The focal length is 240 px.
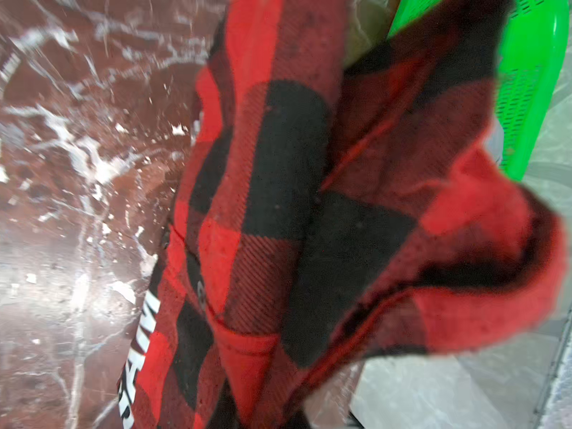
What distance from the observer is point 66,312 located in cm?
19.5

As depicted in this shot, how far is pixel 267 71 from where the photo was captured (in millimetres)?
65

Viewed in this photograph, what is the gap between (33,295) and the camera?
0.181m

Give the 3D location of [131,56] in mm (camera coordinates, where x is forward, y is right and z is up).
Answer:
(198, -137, 131)

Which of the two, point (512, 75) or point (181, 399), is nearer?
point (181, 399)

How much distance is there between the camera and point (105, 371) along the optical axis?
21.9 centimetres

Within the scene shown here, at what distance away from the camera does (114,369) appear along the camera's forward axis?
22.3 cm

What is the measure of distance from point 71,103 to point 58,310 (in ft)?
0.561

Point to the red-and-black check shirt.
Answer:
(274, 222)

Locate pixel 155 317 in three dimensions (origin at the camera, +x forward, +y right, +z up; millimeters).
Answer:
(158, -91, -68)

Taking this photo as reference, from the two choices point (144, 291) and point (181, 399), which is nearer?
point (181, 399)

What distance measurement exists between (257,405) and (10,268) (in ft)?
0.803

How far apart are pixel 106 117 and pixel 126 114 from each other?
0.016 m

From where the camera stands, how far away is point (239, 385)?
67mm

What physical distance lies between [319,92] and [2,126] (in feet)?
0.809

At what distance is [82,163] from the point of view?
0.619ft

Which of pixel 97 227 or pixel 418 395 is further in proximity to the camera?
pixel 418 395

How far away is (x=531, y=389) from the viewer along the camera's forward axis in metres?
0.337
